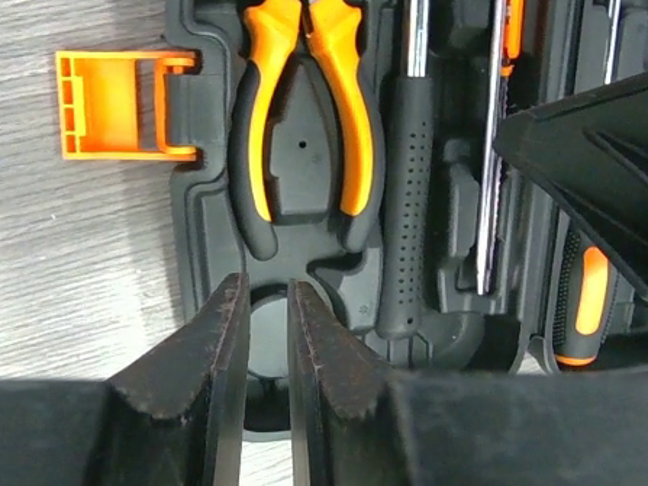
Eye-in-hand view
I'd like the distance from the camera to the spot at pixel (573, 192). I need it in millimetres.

176

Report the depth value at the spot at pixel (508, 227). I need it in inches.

9.5

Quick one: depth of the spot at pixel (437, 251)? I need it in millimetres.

238

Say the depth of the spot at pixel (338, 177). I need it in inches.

8.4

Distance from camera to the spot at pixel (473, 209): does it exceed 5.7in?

Yes.

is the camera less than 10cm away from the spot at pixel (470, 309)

No.

